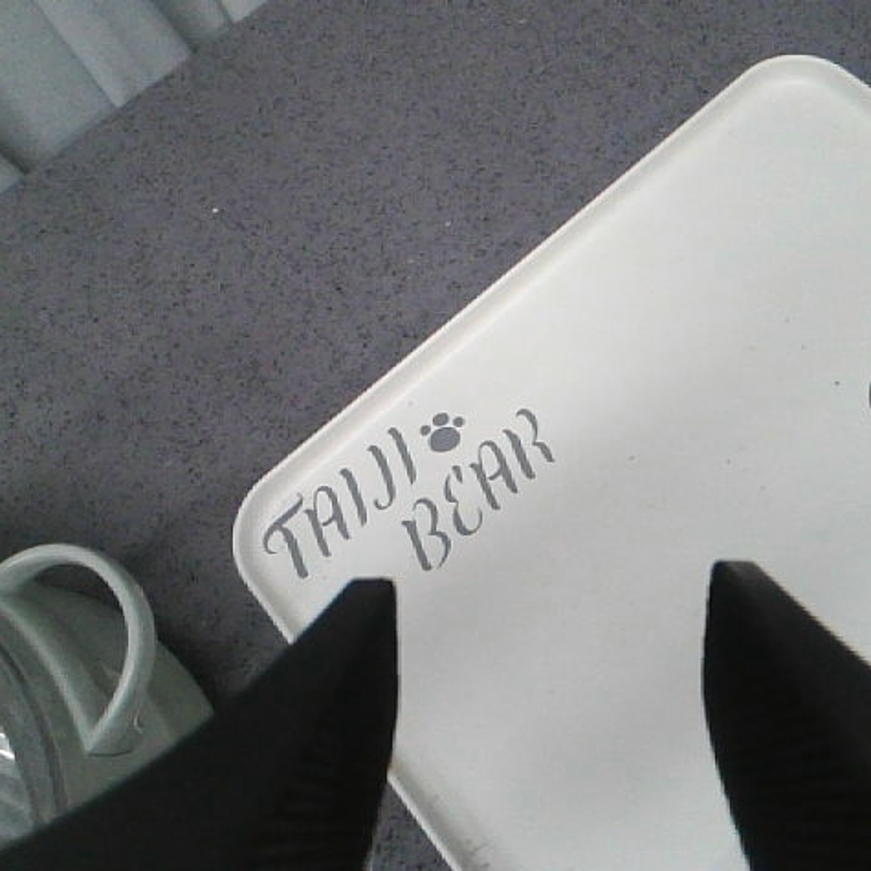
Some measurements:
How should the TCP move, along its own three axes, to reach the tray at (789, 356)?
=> right by 11.5cm, down by 6.1cm, forward by 28.7cm
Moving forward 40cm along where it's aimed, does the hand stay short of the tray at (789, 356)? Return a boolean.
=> false
